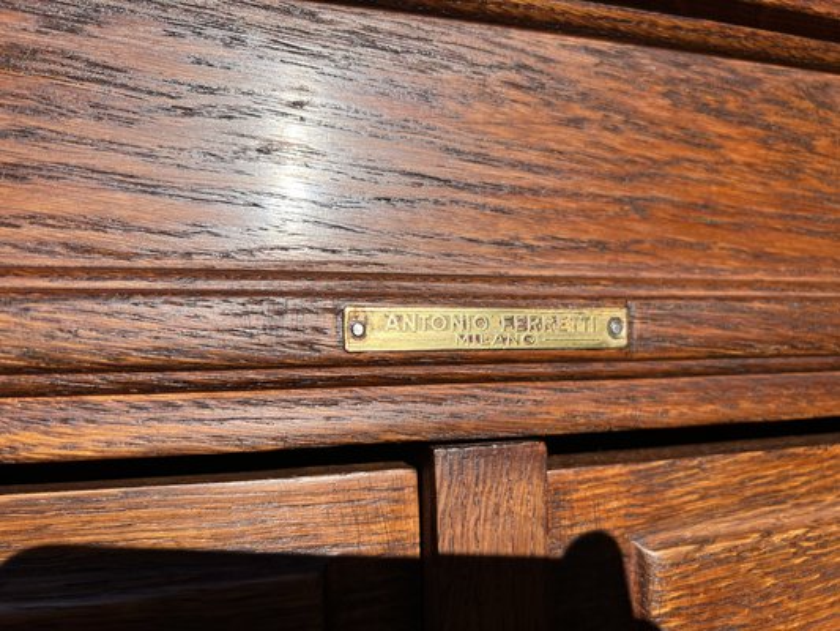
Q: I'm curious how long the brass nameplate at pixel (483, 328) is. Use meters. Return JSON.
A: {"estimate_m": 0.065}
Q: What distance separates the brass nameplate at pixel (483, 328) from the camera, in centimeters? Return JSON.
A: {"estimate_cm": 26.2}
